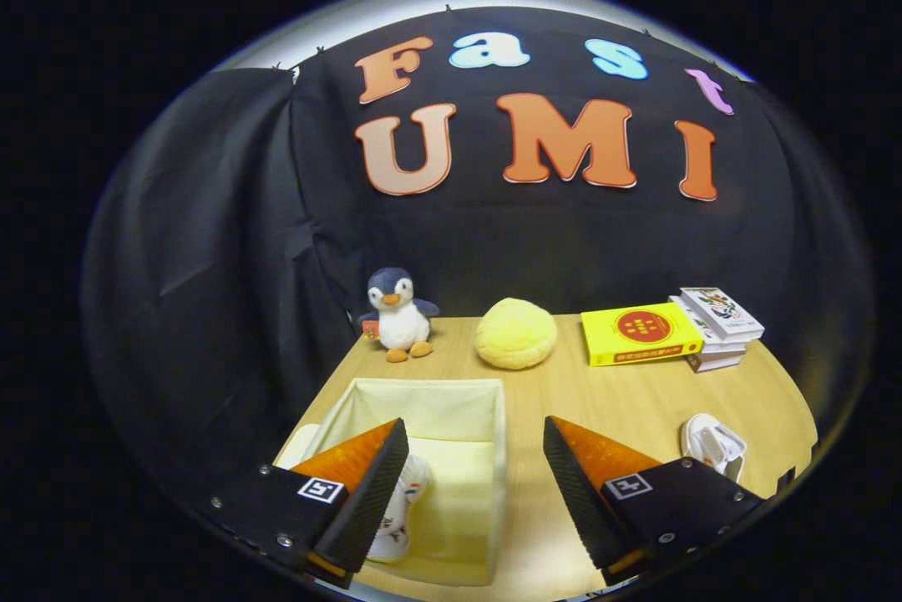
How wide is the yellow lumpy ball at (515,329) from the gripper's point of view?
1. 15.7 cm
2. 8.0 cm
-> 1. 15.7 cm
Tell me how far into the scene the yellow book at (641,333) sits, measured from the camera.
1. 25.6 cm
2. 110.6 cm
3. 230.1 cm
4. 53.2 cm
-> 4. 53.2 cm
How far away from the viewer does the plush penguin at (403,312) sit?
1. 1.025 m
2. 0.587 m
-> 2. 0.587 m
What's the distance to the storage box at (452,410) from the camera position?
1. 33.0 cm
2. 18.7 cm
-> 1. 33.0 cm
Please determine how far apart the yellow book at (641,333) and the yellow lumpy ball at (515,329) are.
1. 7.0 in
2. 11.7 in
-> 2. 11.7 in
